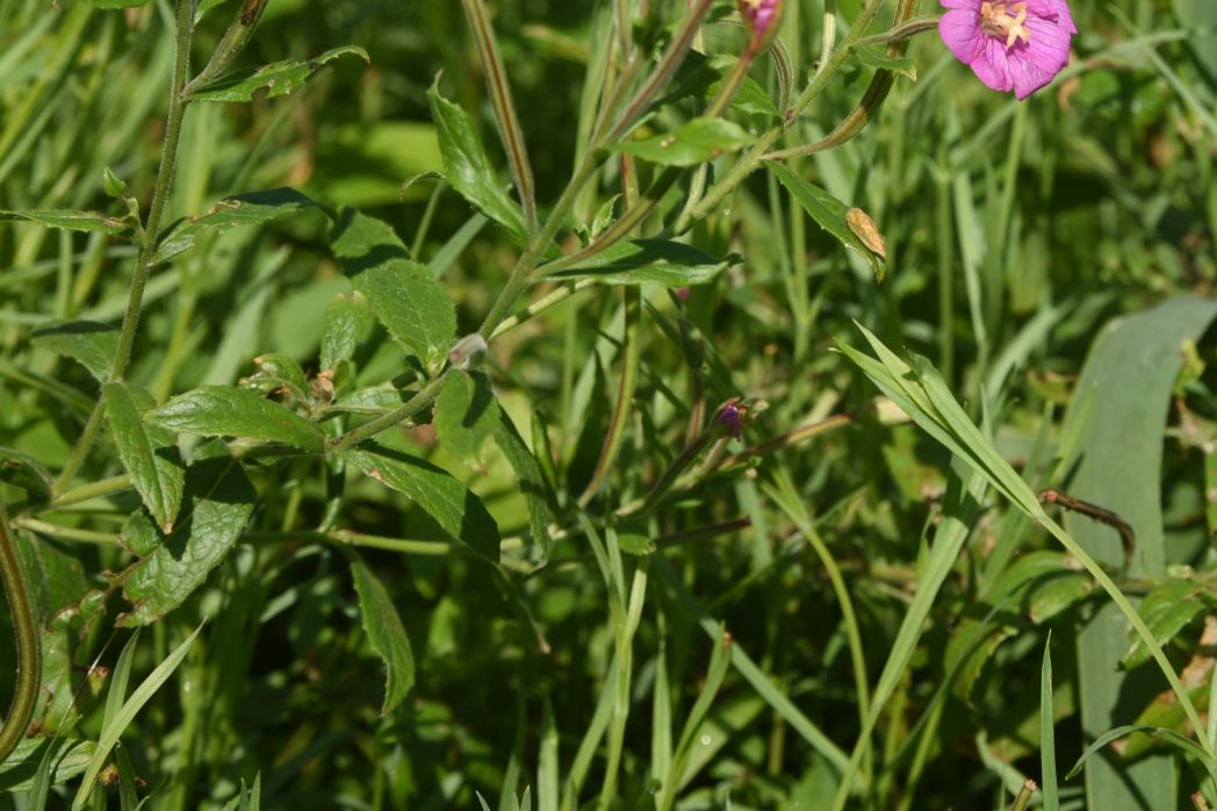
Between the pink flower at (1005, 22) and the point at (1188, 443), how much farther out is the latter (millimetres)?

72 millimeters.

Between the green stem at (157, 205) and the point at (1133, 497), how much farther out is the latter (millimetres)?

66 millimeters.

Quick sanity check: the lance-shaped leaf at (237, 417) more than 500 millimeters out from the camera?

No.

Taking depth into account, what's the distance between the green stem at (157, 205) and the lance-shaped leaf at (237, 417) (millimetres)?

37 millimeters.

